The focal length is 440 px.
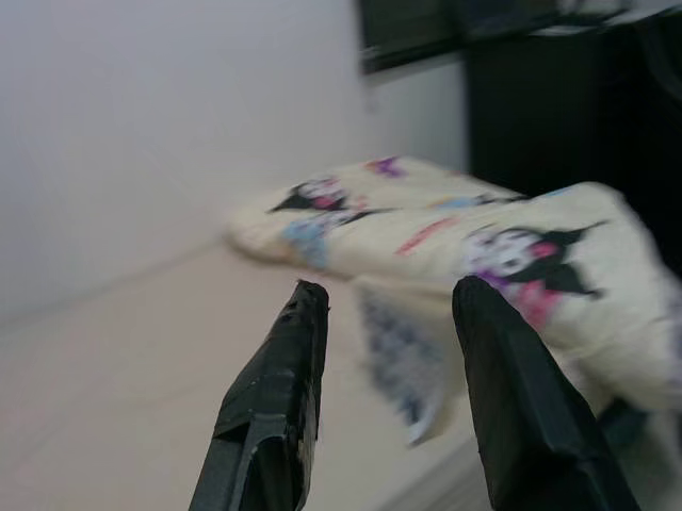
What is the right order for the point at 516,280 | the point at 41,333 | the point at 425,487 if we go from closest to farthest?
1. the point at 425,487
2. the point at 516,280
3. the point at 41,333

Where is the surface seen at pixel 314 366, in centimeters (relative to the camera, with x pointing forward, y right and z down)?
(7.7, -0.6, 2.0)

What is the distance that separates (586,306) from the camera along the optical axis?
2.050 feet

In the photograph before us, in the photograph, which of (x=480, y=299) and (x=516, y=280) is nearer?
(x=480, y=299)

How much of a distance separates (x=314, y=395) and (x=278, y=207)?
1.076 meters

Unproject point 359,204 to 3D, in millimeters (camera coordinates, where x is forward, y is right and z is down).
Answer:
(1141, 34, -129)

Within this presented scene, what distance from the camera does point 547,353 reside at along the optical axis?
75 millimetres

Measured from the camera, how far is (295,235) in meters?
0.958

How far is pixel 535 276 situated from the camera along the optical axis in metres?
0.674

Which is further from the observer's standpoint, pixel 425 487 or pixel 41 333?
pixel 41 333

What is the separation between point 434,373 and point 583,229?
1.315ft

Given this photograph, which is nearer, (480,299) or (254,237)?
(480,299)

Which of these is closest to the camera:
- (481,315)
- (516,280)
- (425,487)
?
(481,315)

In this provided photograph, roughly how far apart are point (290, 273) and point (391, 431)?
479 millimetres

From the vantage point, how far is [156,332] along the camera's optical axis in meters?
0.888

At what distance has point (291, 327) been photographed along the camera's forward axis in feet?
0.269

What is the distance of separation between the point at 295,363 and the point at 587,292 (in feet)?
2.181

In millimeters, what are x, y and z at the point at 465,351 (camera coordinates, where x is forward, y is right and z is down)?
(102, 28, 23)

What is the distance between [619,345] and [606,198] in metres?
0.324

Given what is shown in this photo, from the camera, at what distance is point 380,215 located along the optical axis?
3.062 ft

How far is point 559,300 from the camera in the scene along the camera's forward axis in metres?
0.644

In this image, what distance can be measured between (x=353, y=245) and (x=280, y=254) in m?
0.200

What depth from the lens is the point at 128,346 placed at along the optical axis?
862 millimetres
